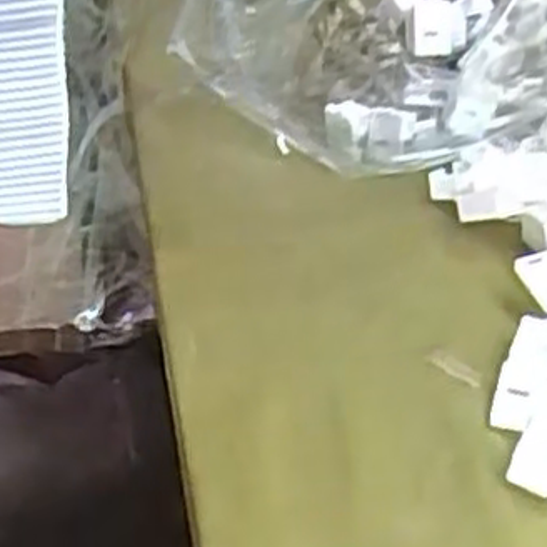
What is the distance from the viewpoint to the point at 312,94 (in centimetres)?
58.8

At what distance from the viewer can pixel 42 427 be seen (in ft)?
3.838

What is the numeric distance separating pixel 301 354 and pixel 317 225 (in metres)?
0.093

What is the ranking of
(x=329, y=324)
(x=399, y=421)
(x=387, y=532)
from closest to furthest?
(x=387, y=532), (x=399, y=421), (x=329, y=324)

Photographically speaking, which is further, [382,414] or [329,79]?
[329,79]

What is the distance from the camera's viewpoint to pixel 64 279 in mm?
536

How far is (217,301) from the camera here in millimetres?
472

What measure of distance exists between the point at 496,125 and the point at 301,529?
243mm

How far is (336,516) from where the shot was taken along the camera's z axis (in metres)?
0.368

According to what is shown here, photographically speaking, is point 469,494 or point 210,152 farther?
point 210,152

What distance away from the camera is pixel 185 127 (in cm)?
58.1

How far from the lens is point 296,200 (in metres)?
0.528

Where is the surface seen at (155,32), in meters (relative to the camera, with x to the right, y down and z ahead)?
(-0.069, -0.142, 0.649)

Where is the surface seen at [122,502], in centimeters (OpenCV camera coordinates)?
(-15.2, 23.1, 110.6)

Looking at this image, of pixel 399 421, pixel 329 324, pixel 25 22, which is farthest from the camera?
pixel 25 22

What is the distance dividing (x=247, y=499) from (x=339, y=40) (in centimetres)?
29.5

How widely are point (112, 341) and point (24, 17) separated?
16.3 cm

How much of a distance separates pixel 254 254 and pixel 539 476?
0.553 feet

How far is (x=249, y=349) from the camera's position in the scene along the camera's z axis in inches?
17.47

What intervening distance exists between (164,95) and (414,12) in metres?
0.135

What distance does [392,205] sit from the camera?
0.530m

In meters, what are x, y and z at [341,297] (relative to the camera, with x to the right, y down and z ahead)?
(0.028, 0.010, 0.472)

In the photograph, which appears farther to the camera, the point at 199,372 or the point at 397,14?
the point at 397,14
